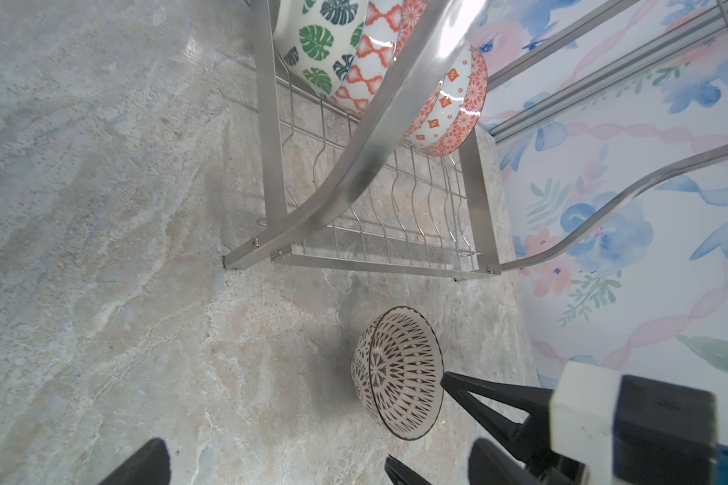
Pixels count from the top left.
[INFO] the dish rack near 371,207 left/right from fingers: Right: 2.7 inches
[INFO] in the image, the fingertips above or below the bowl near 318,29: Below
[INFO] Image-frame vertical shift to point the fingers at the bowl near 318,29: Up
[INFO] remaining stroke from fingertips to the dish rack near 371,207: 13.0 inches
